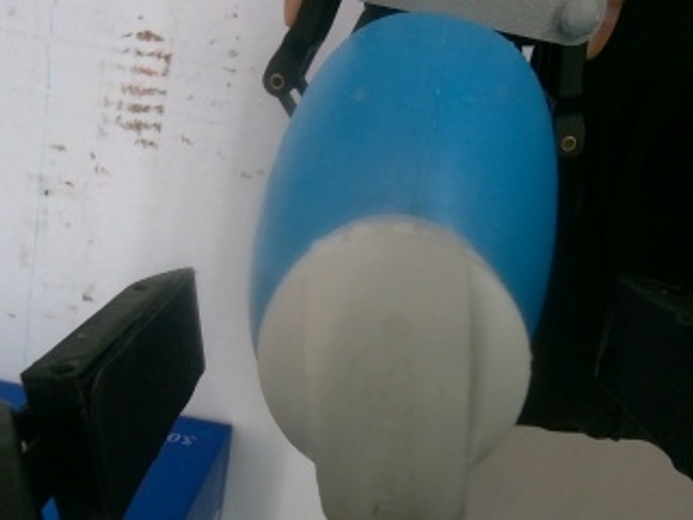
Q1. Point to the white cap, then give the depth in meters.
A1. (393, 358), 0.065 metres

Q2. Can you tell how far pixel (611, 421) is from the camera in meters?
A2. 0.414 metres

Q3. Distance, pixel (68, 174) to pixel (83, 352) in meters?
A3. 0.299 metres

